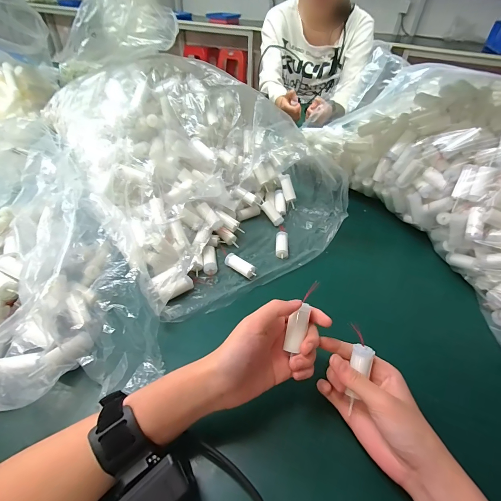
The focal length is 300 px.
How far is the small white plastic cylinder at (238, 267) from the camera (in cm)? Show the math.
Edges: (225, 257), (256, 275)
Real size ≈ 5.5 cm
Size in the image = √((256 − 225)² + (275 − 257)²) = 36 px
Depth = focal length × real size / size in the image = 300 × 5.5 / 36 = 45.8 cm
